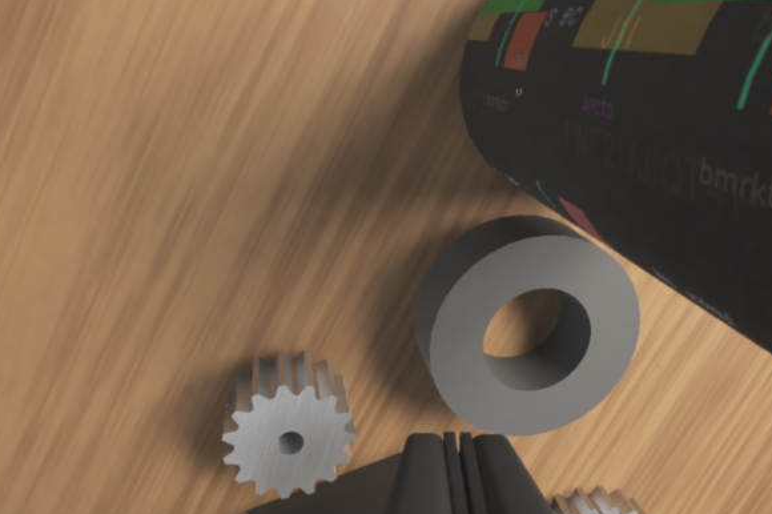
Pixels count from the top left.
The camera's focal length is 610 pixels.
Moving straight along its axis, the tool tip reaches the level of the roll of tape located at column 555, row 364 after 8.6 centimeters.
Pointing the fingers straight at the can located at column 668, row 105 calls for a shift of 2.5 centimeters to the right and 5.3 centimeters up.
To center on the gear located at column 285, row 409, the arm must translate left.
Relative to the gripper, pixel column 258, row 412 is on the left.
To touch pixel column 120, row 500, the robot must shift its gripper 9.1 centimeters to the left, 7.1 centimeters down and 7.4 centimeters forward.
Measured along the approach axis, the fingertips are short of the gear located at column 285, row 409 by 6.3 centimeters.
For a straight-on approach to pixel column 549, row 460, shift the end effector 4.3 centimeters to the right and 7.6 centimeters down.
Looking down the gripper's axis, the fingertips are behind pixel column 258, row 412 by 6.2 centimeters.
